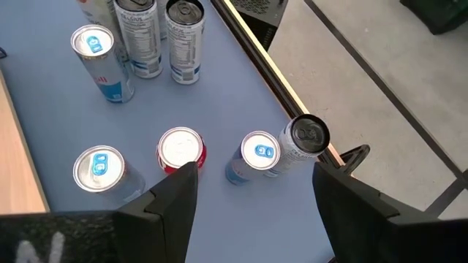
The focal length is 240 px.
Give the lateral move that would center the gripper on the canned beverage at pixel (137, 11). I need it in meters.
0.147 meters left.
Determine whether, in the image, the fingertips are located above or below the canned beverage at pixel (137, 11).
Below.
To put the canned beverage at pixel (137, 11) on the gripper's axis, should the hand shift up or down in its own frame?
Up.
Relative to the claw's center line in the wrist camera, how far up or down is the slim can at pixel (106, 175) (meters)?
0.079 meters down.
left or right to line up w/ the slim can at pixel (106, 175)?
Left.
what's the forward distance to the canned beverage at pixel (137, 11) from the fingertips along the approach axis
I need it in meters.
0.260 meters.
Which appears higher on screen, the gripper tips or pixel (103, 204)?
The gripper tips.
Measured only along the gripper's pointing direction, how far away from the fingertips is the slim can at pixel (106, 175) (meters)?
0.128 meters.
